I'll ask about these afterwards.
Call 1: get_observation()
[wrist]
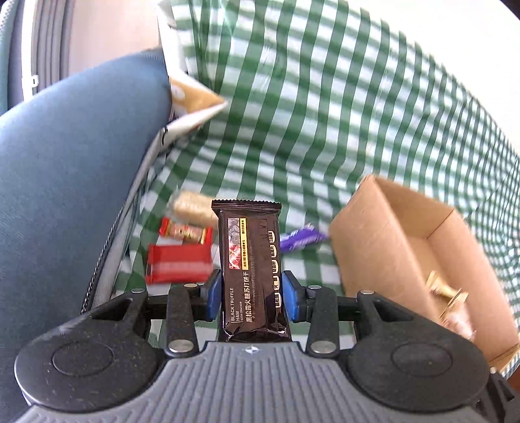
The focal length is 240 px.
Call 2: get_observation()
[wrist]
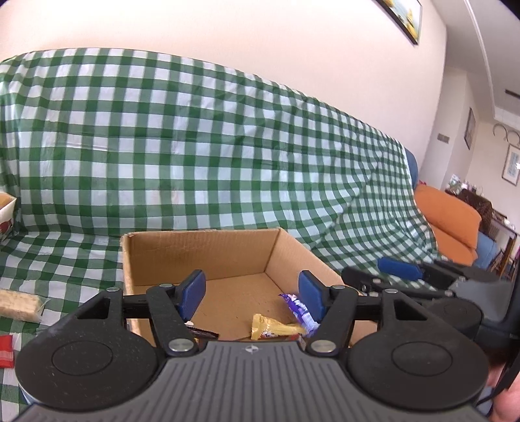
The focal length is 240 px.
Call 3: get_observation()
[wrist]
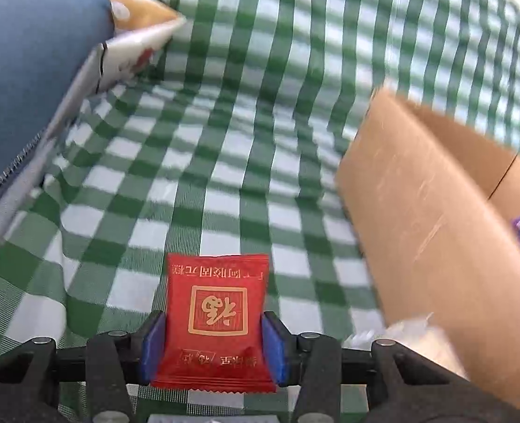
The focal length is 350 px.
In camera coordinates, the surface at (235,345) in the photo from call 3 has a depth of 13cm.
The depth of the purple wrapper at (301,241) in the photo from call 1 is 35cm.
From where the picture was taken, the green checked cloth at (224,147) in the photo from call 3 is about 40cm away.
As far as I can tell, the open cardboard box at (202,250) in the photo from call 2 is 38cm from the camera.
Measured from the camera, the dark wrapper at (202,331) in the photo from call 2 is 28cm away.
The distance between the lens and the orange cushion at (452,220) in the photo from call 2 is 94cm.
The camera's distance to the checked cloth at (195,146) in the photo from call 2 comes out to 55cm.
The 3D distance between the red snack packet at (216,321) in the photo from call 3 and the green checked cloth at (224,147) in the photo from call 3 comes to 29cm.
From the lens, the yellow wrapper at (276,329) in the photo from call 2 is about 33cm away.
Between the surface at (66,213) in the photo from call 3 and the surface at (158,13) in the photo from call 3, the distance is 28cm.
